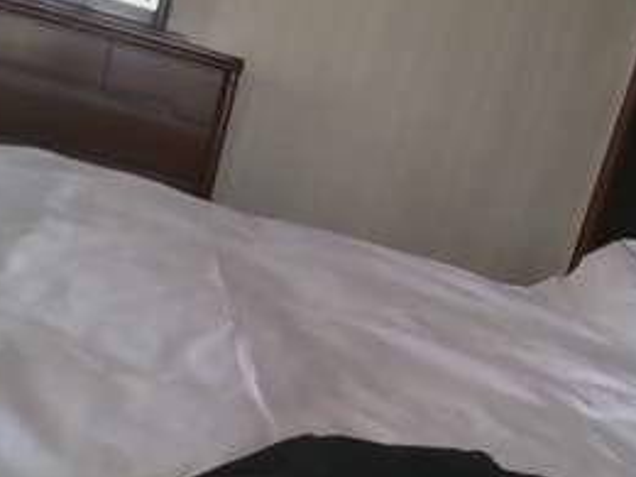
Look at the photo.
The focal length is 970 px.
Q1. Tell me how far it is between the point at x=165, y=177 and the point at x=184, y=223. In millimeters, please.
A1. Approximately 1802 millimeters.

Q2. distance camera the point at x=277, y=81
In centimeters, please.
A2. Approximately 358.7 centimeters.

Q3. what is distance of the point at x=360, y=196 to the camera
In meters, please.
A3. Approximately 3.736 meters.

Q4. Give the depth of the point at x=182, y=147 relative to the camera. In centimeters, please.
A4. Approximately 308.8 centimeters.

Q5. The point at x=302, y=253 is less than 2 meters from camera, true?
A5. Yes.

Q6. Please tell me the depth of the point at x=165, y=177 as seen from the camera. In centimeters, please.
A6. Approximately 310.0 centimeters.

